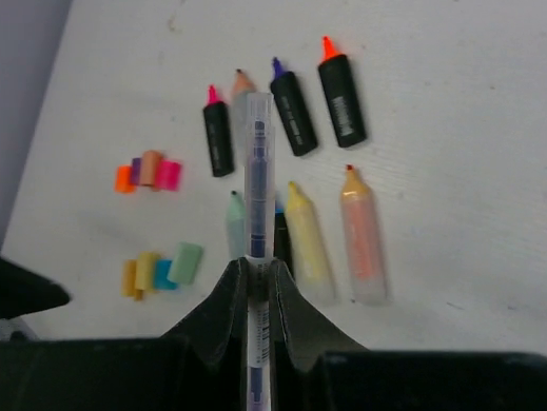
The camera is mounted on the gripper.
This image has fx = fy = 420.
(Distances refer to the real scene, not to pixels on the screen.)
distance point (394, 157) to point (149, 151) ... 27.7 centimetres
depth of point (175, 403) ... 3.1 centimetres
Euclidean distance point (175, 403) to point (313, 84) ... 35.5 centimetres
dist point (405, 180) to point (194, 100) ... 25.7 centimetres
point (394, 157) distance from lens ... 31.0 centimetres
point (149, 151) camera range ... 46.2 centimetres
